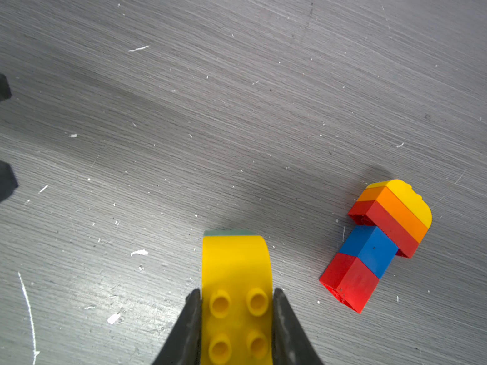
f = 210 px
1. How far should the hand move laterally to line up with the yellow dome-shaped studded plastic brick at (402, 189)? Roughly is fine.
right by 17 cm
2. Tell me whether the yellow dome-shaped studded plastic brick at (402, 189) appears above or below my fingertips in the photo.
above
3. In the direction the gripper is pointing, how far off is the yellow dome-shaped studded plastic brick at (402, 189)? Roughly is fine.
approx. 13 cm
